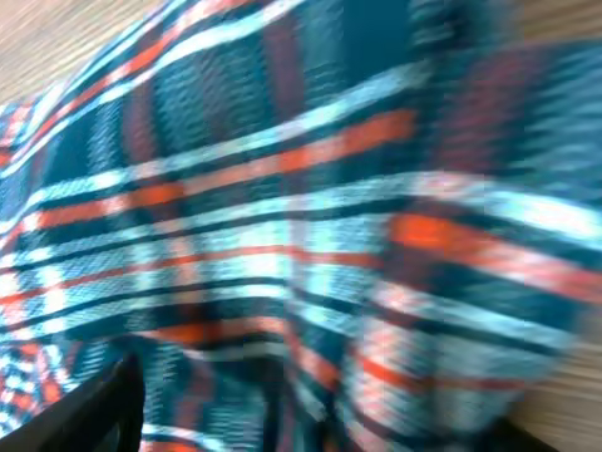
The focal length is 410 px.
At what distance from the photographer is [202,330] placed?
0.118 metres

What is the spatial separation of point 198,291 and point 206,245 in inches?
0.57

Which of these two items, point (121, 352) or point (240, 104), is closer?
point (240, 104)

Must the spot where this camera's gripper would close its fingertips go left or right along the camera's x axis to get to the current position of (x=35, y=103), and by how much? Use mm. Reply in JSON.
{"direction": "left", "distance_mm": 108}

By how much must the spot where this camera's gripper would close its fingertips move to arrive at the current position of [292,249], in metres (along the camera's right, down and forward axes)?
(0.003, -0.029, 0.004)

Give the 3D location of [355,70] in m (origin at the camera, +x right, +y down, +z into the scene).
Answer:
(0.011, -0.031, 0.083)

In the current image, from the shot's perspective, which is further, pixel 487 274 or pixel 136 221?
pixel 136 221

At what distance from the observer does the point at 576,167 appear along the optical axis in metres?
0.071

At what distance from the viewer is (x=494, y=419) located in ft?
0.217

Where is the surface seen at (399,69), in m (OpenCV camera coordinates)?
(0.019, -0.031, 0.081)

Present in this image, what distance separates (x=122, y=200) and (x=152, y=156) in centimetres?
1.9

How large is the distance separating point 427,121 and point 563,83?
0.074 feet

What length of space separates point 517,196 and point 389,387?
4.4cm

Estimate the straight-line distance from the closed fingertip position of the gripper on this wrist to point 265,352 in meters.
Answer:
0.019

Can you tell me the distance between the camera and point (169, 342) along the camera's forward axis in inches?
4.79

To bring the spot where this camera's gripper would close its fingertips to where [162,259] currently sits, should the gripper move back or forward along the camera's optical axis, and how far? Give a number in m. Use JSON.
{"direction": "forward", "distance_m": 0.025}

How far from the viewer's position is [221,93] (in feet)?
0.322

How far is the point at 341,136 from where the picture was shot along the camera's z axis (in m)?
0.087

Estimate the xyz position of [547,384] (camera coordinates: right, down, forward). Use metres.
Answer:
(0.050, 0.032, 0.085)

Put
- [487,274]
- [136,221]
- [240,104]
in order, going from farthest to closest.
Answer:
[136,221]
[240,104]
[487,274]

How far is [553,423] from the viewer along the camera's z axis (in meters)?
0.085

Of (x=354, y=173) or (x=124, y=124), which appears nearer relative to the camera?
(x=354, y=173)

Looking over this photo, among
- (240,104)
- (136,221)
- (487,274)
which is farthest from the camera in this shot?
(136,221)

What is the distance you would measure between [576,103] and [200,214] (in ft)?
0.284

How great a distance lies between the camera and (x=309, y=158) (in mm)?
92

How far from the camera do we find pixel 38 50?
0.168 metres
